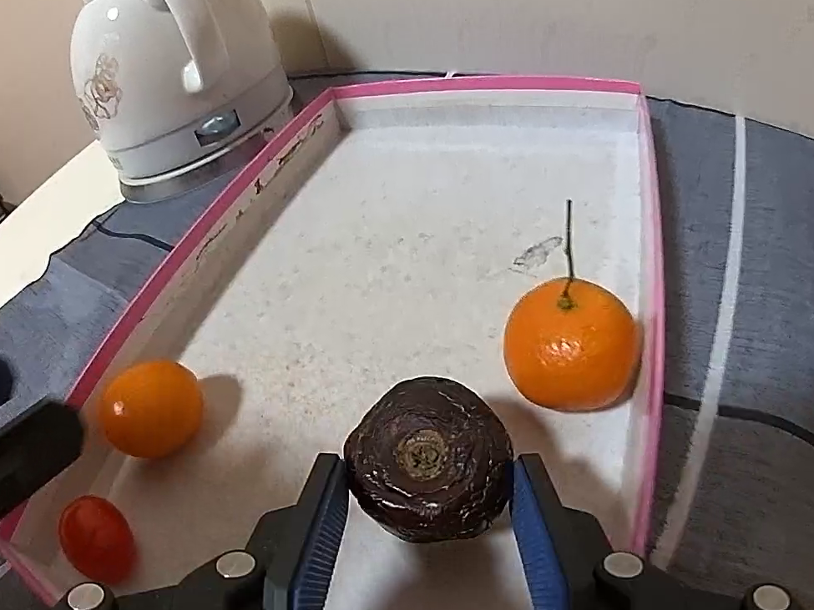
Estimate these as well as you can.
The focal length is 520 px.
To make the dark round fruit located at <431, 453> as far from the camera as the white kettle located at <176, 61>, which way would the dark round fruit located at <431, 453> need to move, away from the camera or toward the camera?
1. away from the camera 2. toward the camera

1.

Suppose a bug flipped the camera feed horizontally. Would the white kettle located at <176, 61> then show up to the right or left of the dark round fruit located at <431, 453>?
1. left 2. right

2.

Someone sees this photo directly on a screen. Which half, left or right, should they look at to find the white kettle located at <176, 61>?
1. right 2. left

2.

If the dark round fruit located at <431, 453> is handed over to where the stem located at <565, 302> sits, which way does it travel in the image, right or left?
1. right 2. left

1.

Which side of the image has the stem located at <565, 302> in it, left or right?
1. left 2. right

2.

